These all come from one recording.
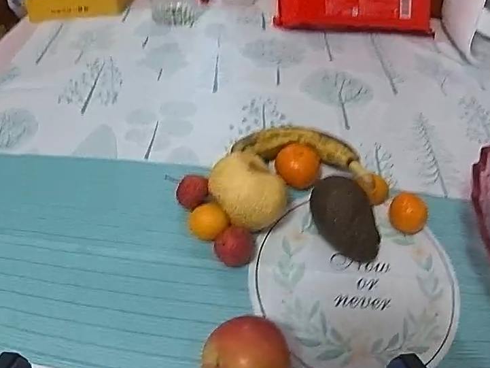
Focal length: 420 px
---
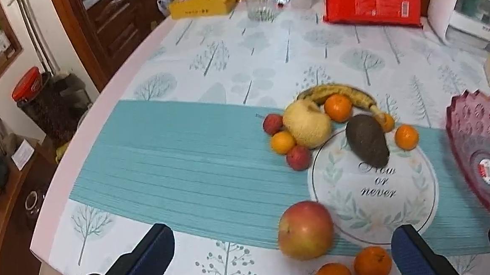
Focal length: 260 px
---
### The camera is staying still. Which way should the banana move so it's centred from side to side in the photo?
left

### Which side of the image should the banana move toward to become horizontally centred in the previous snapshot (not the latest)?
left

